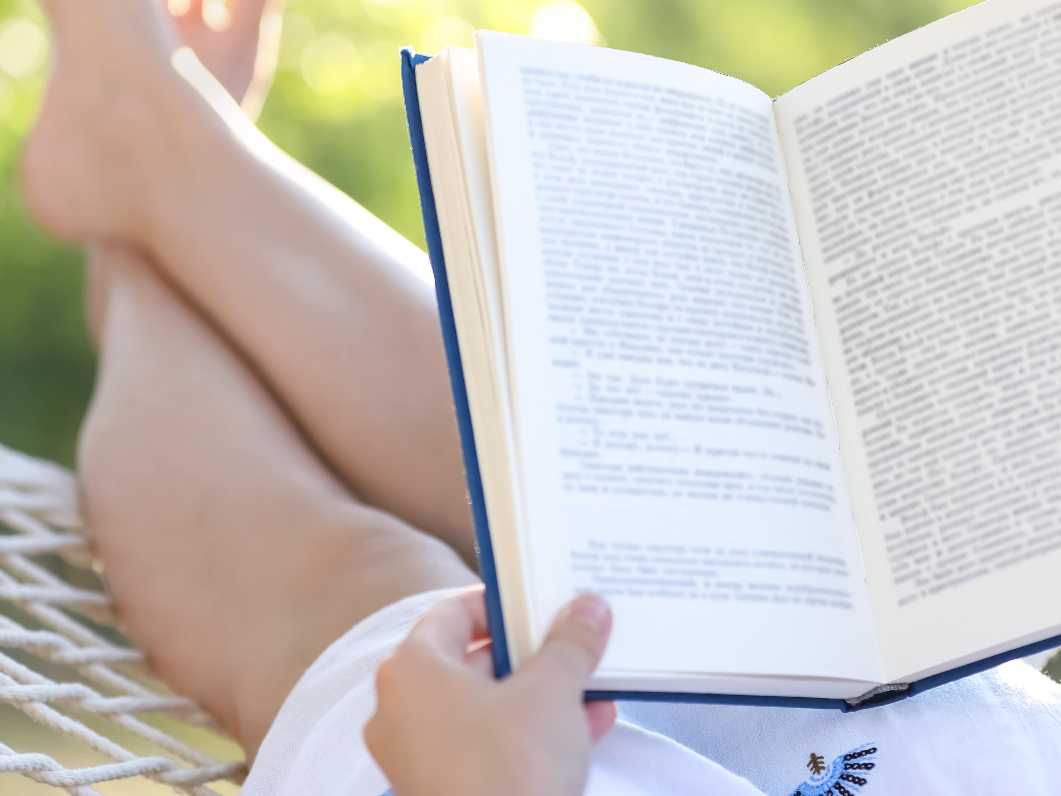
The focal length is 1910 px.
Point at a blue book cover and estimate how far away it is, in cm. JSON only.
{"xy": [800, 703], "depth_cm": 60.8}
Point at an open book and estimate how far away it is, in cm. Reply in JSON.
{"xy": [830, 347], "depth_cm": 63.5}
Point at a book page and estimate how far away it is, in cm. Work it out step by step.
Position in the image: (1009, 324)
Opposite edges: (972, 9), (1045, 635)
Size in the image = √((1045 - 972)² + (635 - 9)²) = 630 px
Physical size ≈ 20.2 cm
Depth = focal length · physical size / size in the image = 1910 · 20.2 / 630 = 61.2 cm
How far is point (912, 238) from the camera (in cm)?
62.9
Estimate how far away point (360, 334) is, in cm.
85.6
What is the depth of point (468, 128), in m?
0.602
